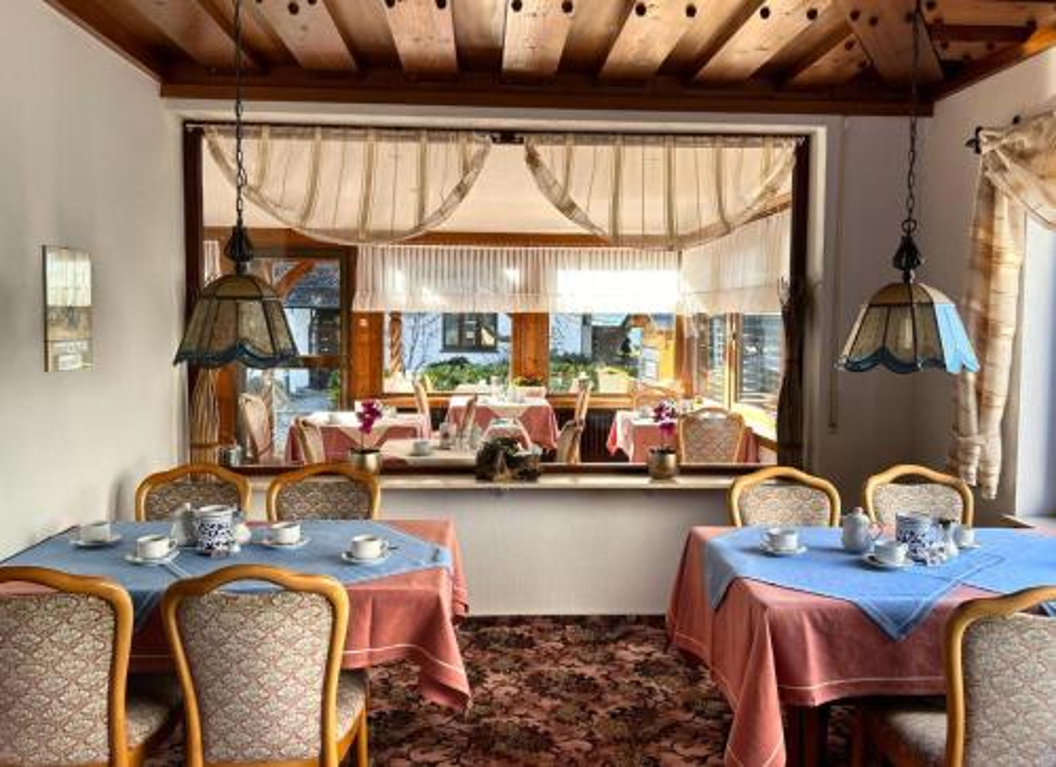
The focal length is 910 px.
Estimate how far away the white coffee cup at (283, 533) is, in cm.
294.1
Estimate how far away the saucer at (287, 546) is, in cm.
292.9
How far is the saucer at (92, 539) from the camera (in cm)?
290.6
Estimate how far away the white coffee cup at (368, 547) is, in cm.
275.0
